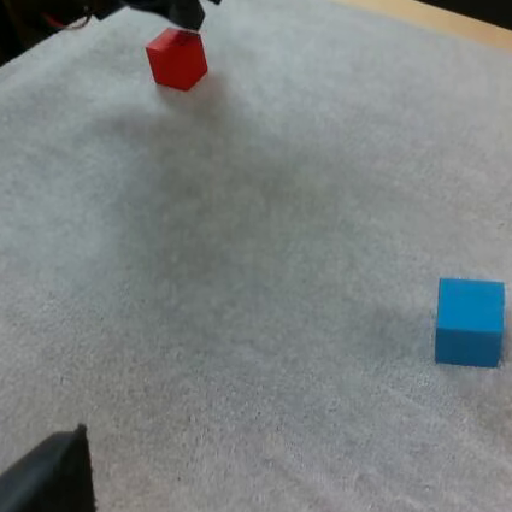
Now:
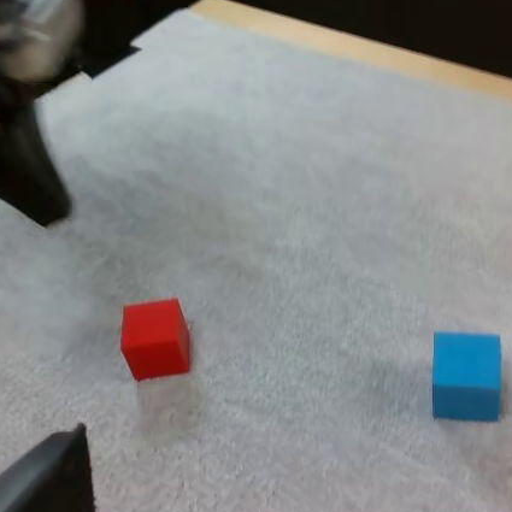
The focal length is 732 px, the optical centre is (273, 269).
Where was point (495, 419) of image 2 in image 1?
[495, 365]
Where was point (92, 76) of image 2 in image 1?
[99, 19]
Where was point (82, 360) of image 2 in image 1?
[90, 298]
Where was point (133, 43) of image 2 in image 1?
out of view
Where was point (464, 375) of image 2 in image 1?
[467, 320]
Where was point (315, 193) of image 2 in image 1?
[323, 141]
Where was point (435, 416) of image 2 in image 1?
[437, 360]
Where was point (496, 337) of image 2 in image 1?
[500, 285]
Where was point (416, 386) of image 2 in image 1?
[418, 331]
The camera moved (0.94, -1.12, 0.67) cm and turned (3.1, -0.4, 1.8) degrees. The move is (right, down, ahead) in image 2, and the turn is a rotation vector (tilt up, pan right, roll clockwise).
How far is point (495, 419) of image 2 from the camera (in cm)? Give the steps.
Match in image 1: (495, 365)
Lens distortion: small
Corrected for the turn = (495, 365) rotated by (-3.1, 0.4, -1.8) degrees = (506, 399)
Parallax in y = 399 − 419 = -20 px
Pixels from centre = 399 − 269 = 130 px
Depth = (focal length × move down − pixels from centre × move ahead) ÷ parallax = (732 × (-1.12) − 130 × 0.67) ÷ (-20) = (-819.84 − 87.1) ÷ (-20) = -906.94 ÷ (-20) = 45.3 cm
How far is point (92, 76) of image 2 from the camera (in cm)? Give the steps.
Match in image 1: (99, 19)
Lens distortion: small
Corrected for the turn = (99, 19) rotated by (-3.1, 0.4, -1.8) degrees = (100, 68)
Parallax in x = 100 − 92 = 8 px, too small to triangulate
Estimated depth ≈ 82.2 cm
